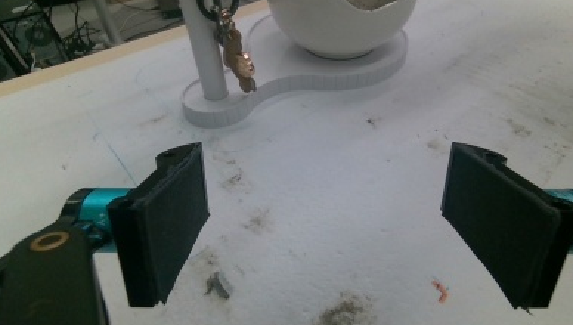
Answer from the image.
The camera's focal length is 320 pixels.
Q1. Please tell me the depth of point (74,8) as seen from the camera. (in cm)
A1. 204.0 cm

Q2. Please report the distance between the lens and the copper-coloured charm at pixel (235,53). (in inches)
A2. 9.4 in

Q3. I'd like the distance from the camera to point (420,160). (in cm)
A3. 22.8 cm

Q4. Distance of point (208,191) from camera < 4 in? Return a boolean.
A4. False

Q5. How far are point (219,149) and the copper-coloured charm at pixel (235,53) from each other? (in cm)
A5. 7.2 cm

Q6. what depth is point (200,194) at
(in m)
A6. 0.101 m

